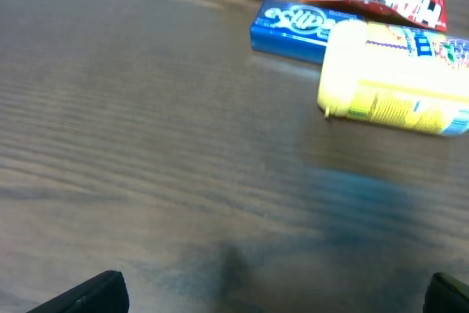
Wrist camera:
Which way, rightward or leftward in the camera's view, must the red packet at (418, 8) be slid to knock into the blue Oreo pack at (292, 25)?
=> leftward
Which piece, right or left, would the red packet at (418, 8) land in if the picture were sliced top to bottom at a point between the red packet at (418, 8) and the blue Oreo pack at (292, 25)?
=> right
